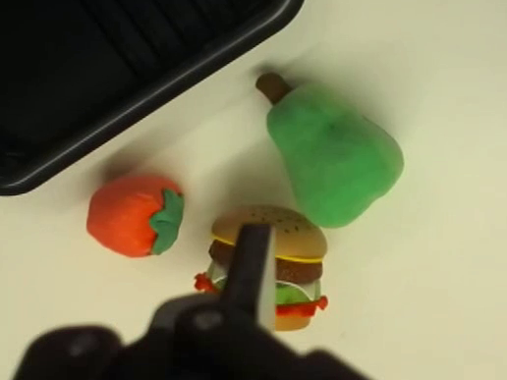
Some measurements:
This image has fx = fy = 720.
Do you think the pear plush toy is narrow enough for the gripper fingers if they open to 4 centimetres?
No
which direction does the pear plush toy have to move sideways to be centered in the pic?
Left
